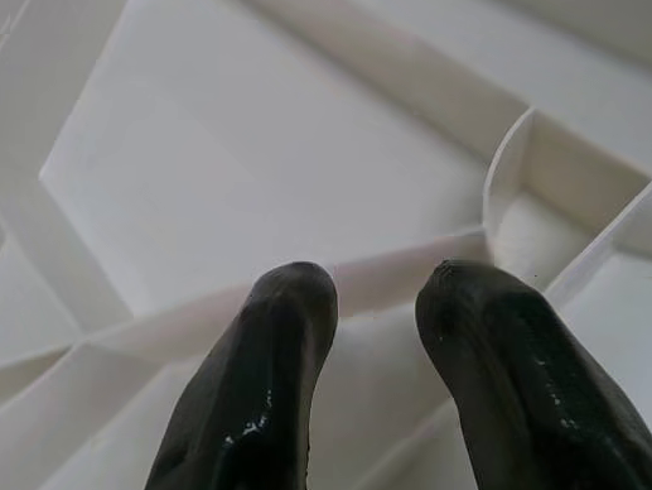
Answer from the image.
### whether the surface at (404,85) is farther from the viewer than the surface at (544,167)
Yes

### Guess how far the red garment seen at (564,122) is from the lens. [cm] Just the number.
Can't see any red garment

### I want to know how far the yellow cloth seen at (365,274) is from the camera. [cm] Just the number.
Can't see any yellow cloth

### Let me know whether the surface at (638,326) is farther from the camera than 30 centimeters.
No

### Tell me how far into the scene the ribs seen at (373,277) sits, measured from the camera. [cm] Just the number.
12.8

